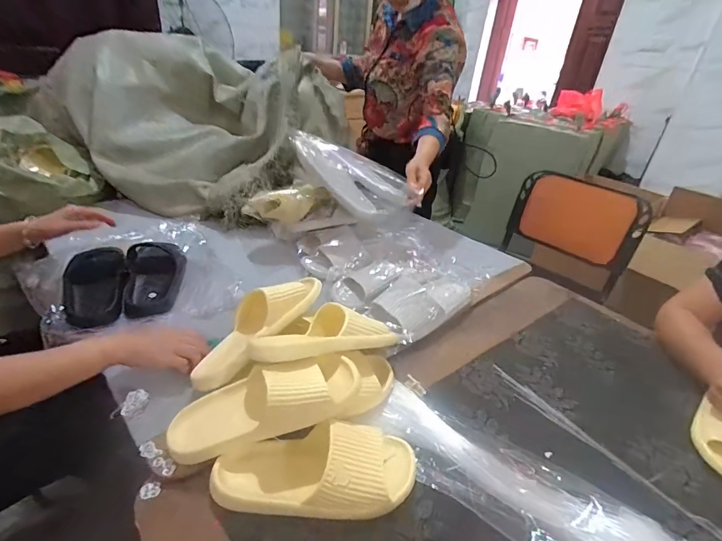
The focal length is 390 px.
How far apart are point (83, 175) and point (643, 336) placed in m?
1.407

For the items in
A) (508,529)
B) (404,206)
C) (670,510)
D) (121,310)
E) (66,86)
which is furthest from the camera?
(66,86)

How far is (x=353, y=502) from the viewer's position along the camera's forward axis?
0.450 meters

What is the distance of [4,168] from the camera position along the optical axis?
822 mm

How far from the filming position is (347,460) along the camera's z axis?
1.534 ft

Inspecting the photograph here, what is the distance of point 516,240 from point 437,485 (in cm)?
205.7

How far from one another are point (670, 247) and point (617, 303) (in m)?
0.353

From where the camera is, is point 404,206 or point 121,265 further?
point 404,206

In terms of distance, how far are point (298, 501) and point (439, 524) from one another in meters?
0.172

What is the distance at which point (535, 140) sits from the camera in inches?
96.15

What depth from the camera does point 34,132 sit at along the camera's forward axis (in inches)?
40.81

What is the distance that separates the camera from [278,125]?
47.73 inches

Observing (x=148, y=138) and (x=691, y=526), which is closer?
(x=691, y=526)

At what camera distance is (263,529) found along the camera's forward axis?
0.444 m

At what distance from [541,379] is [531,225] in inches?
42.67

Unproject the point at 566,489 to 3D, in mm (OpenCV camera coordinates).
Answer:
(261, 279, 494)

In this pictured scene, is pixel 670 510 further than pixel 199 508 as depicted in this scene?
Yes

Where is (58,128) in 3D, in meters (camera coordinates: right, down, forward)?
(-0.807, -0.380, 1.039)

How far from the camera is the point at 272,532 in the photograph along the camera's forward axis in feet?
1.451

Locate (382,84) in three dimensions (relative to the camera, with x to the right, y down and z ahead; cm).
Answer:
(6.8, -57.8, 120.7)

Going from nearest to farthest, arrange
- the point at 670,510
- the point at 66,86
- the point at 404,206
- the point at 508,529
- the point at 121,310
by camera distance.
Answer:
the point at 508,529, the point at 670,510, the point at 121,310, the point at 404,206, the point at 66,86

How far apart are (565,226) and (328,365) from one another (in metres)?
1.384

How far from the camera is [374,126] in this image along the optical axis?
1.316 meters
